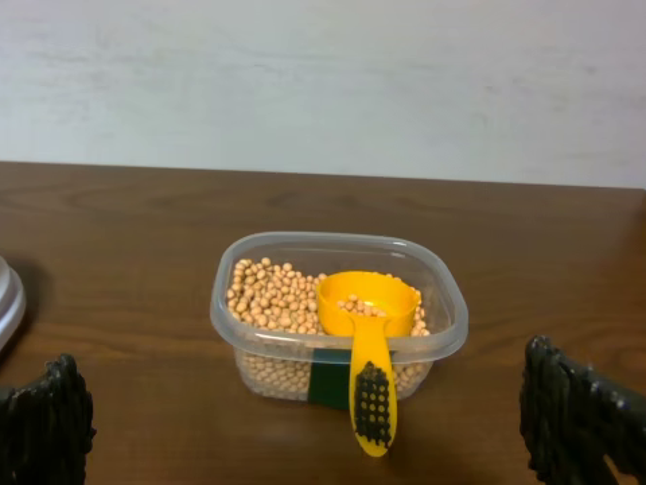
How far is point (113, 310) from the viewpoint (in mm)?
347

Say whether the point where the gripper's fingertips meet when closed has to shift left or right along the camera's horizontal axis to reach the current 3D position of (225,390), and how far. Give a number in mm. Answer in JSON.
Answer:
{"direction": "left", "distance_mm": 60}

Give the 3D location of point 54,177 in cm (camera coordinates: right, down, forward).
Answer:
(-34.9, -8.5, 54.1)

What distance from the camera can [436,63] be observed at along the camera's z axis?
0.567 m

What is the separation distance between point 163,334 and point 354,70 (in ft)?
1.329

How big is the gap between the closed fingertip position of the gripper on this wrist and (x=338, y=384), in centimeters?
18.3

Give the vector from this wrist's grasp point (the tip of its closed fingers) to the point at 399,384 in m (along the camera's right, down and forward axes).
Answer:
(0.054, 0.055, 0.184)

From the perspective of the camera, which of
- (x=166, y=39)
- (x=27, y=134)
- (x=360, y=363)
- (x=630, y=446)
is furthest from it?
(x=27, y=134)

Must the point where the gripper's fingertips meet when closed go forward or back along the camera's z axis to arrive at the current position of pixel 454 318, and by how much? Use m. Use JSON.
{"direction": "forward", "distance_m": 0.176}

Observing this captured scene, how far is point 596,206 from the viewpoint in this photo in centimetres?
62.1

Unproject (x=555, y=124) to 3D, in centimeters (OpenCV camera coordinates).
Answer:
(32.2, -16.4, 62.7)

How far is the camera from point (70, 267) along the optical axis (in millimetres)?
389

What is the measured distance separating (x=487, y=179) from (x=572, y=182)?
0.132 m

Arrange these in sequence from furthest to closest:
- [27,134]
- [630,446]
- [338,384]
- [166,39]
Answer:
[27,134], [166,39], [338,384], [630,446]

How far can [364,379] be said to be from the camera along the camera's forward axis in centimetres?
21.2

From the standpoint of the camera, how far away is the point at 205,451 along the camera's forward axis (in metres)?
0.256

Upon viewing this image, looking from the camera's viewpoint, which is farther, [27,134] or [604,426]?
[27,134]

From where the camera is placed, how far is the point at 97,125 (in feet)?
1.827

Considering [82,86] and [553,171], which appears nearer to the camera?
[82,86]

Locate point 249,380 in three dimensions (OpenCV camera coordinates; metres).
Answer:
(-0.048, 0.090, 0.283)

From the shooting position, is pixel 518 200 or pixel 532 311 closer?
pixel 532 311

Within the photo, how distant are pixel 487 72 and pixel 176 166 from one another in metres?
0.434

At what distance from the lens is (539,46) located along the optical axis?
1.872ft

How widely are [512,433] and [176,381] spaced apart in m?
0.225

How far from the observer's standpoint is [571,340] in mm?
377

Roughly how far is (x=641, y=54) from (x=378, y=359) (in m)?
0.610

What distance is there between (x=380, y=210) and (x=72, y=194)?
1.236ft
